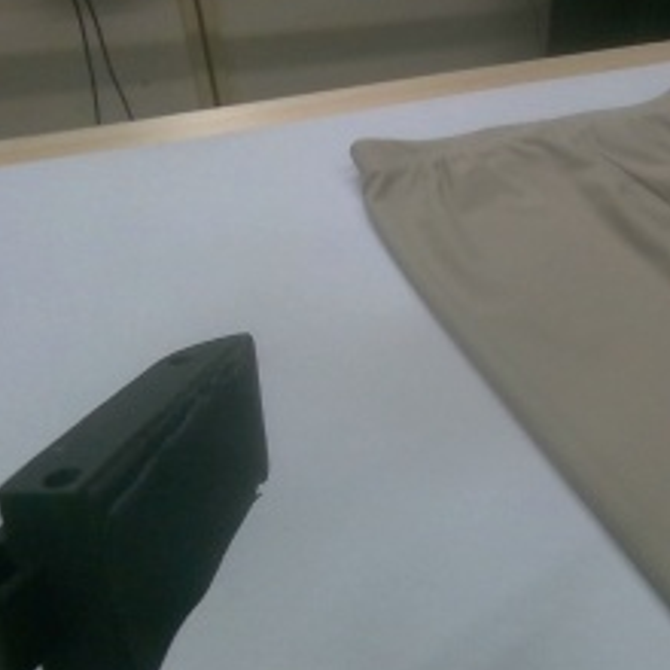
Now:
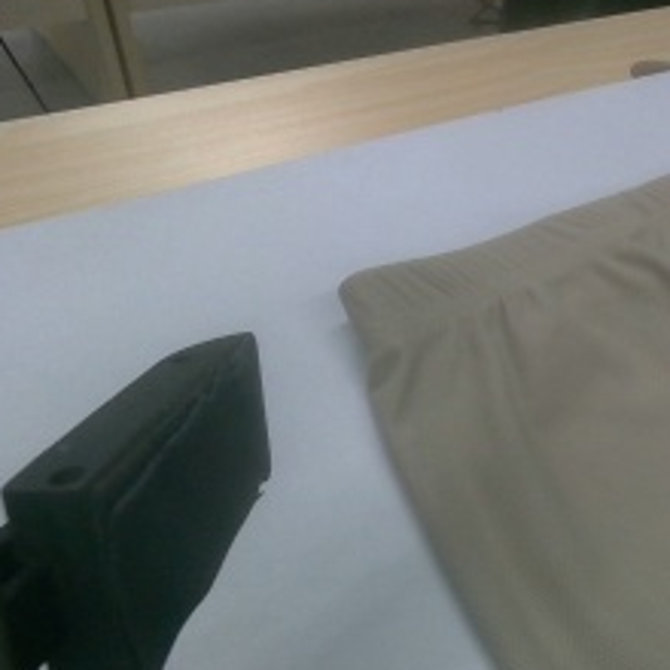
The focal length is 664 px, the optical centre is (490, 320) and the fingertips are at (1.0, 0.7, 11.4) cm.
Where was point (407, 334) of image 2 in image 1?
[385, 165]
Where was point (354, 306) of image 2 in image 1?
[357, 153]
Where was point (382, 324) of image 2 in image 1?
[371, 160]
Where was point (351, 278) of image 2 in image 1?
[356, 141]
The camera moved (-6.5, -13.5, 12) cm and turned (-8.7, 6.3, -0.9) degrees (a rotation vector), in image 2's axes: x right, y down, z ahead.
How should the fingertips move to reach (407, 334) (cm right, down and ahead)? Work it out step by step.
In image 1: (385, 165)
Lens distortion: small
Corrected for the turn = (385, 165) rotated by (8.7, -6.3, 0.9) degrees = (305, 46)
Disparity in y = 46 - 334 = -288 px
Pixels from centre = 46 - 320 = -274 px
Depth = (focal length * move down - pixels from centre * move ahead) / disparity = (664 * (-13.5) - (-274) * 12) / (-288) = (-8964 - (-3288)) / (-288) = -5676 / (-288) = 19.7 cm
Right of the camera = (x - centre x) * depth / focal length = (407 - 490) * 19.7 / 664 = -2.5 cm
Down from the camera = (y - centre y) * depth / focal length = (334 - 320) * 19.7 / 664 = 0.4 cm
From the fingertips = (right, down, depth) - fingertips = (-2.5, 0.4, 19.7) - (1.0, 0.7, 11.4) = (-3.5, -0.3, 8.3) cm
Would closing now pinch that exact spot? no
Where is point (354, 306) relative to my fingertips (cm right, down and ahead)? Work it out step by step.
In image 1: (357, 153)
Lens distortion: small
Corrected for the turn = (357, 153) rotated by (8.7, -6.3, 0.9) degrees = (273, 31)
Disparity in y = 31 - 306 = -275 px
Pixels from centre = 31 - 320 = -289 px
Depth = (focal length * move down - pixels from centre * move ahead) / disparity = (664 * (-13.5) - (-289) * 12) / (-275) = (-8964 - (-3468)) / (-275) = -5496 / (-275) = 20.0 cm
Right of the camera = (x - centre x) * depth / focal length = (354 - 490) * 20.0 / 664 = -4.1 cm
Down from the camera = (y - centre y) * depth / focal length = (306 - 320) * 20.0 / 664 = -0.4 cm
From the fingertips = (right, down, depth) - fingertips = (-4.1, -0.4, 20.0) - (1.0, 0.7, 11.4) = (-5.1, -1.1, 8.6) cm
Would closing now pinch that exact spot? no
